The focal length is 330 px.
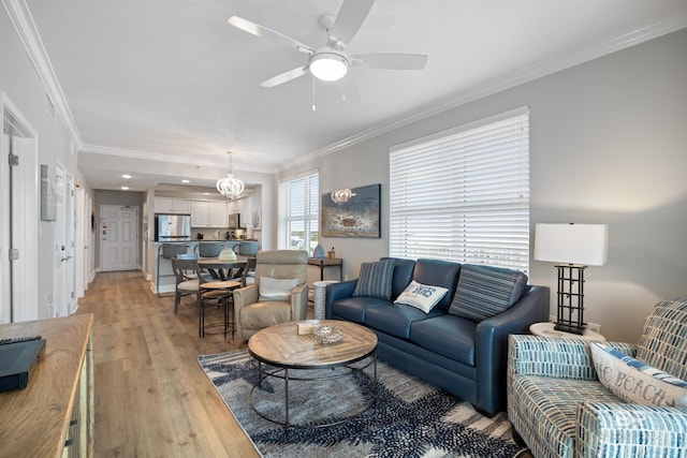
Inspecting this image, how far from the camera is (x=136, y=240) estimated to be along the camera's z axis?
33.8 feet

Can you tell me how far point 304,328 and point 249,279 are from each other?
10.3 ft

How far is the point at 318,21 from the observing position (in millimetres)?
2221

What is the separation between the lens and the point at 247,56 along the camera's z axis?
8.77ft

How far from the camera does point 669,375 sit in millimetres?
1472

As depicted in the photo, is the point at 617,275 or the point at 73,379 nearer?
the point at 73,379

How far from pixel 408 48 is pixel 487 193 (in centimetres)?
158

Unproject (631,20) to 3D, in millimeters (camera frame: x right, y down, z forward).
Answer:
(1935, -1398, 2230)

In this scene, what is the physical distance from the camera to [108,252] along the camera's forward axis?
9914 mm

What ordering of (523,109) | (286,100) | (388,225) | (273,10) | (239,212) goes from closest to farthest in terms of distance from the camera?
(273,10) → (523,109) → (286,100) → (388,225) → (239,212)

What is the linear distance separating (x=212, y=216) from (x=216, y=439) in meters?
8.47

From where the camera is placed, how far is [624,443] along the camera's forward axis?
126 cm

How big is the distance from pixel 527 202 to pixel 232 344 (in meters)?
3.31

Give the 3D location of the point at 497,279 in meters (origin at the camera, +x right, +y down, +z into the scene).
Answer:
(1.29, 0.42, 2.79)

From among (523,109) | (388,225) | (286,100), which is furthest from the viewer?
(388,225)

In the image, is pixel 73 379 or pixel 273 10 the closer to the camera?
pixel 73 379

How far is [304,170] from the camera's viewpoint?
20.9 feet

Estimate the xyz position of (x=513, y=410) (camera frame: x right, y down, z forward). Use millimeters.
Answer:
(984, 1049, 1922)

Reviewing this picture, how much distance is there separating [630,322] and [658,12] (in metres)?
2.08

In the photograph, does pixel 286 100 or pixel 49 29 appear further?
pixel 286 100

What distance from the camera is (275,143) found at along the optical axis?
5398mm

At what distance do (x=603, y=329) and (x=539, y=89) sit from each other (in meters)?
2.04

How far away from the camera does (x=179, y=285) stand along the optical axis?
4.80 m
